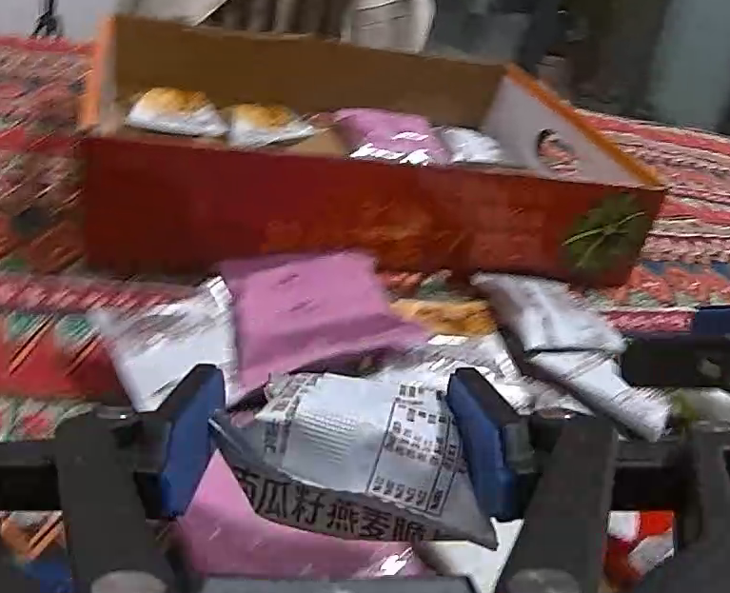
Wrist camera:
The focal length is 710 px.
| range to the red box located at 345,217 | 336 mm |
| camera depth of the pink packet located at 312,312 | 292 mm |
| camera depth of the silver packet located at 360,455 | 132 mm |
| the spot at pixel 542,133 vs the spot at pixel 325,304 depth delta | 212 mm |
| the spot at pixel 295,247-to-spot at pixel 14,115 depth gap | 87 mm |
| the pink packet located at 312,312 distance from the red box located at 345,217 | 63 mm |
